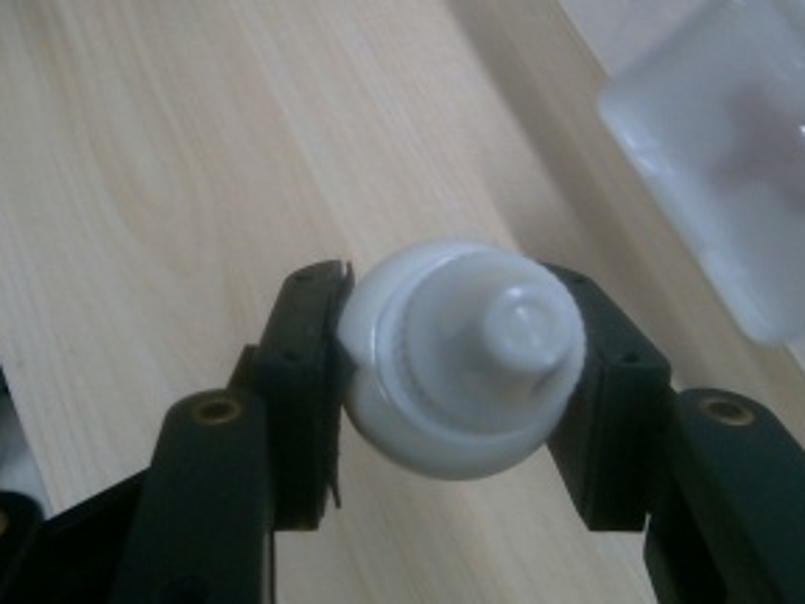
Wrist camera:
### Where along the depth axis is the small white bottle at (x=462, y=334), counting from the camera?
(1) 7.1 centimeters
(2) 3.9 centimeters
1

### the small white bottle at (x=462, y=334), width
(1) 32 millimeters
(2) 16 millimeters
1

